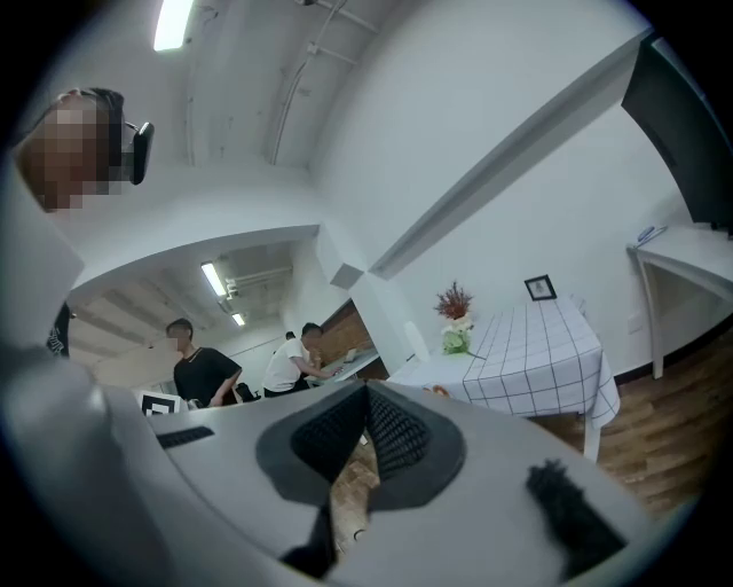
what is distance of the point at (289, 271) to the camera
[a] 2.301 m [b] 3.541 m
b
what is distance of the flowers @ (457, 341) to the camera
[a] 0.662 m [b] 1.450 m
a
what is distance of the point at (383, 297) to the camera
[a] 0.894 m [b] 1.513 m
b
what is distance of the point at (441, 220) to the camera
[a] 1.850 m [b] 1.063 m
b
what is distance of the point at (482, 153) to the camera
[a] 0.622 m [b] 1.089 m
a
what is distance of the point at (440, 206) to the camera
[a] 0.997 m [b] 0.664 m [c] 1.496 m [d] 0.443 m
a
